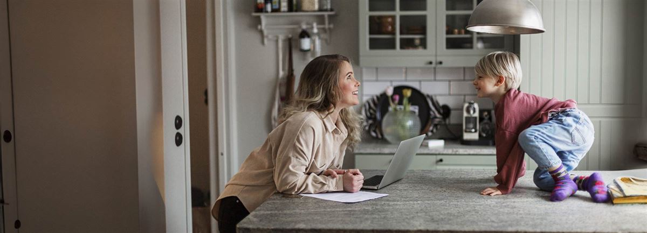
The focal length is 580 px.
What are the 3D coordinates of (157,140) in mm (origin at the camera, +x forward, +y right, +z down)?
(2721, -774, 111)

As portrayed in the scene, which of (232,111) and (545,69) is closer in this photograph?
(545,69)

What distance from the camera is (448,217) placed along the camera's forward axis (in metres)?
1.60

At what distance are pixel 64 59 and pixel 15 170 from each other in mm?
603

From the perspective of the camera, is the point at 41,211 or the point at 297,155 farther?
the point at 41,211

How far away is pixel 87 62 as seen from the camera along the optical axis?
8.66 feet

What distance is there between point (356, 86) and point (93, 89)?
1254 mm

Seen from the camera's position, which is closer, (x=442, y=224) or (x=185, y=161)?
(x=442, y=224)

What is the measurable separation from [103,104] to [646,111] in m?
2.99

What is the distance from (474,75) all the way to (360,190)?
2.35m

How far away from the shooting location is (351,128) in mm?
2318

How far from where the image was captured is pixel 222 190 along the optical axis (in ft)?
13.5

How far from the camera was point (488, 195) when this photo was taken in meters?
1.89

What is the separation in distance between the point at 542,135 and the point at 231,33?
2.76 meters

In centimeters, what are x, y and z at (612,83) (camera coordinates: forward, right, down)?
(347, 172, -20)

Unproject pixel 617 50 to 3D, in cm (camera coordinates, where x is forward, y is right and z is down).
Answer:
(344, 173, -39)

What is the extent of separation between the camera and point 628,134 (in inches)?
137

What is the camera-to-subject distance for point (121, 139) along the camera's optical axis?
2.63 metres

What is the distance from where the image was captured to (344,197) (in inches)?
74.4

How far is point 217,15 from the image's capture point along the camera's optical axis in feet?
13.1

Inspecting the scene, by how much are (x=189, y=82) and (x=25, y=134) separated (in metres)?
2.27

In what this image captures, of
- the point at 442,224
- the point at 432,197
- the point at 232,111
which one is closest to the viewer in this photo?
the point at 442,224

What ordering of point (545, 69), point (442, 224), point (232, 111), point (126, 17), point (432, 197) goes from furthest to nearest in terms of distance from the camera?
point (232, 111)
point (545, 69)
point (126, 17)
point (432, 197)
point (442, 224)
